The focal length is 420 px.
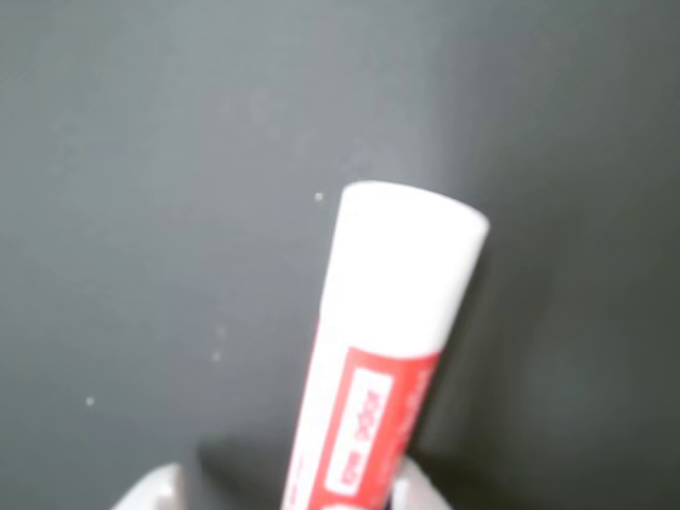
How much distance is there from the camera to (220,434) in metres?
0.097

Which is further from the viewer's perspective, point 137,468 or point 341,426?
point 137,468

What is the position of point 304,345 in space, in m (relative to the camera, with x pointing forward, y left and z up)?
(0.086, 0.007, -0.018)

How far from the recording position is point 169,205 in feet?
0.262

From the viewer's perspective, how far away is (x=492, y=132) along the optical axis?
65 mm

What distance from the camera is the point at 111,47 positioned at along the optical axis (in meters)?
0.071

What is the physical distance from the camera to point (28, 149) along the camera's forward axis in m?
0.081

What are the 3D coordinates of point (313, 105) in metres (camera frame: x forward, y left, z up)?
(0.068, 0.004, 0.024)

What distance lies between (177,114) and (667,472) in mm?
116

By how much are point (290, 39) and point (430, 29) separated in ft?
0.069

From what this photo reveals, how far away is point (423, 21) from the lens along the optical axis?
6.1 cm

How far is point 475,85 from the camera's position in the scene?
0.063m

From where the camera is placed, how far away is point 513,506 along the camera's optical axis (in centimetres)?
9.2

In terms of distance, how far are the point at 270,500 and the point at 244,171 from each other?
0.266 ft

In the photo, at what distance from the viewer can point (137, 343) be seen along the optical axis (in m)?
0.092

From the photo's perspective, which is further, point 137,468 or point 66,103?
point 137,468

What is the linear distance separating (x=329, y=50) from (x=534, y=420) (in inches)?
3.05

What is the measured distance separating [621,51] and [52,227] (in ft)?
0.341

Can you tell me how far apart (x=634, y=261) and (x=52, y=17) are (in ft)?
0.342

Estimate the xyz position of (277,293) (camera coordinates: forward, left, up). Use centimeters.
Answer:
(8.2, 1.2, -0.7)
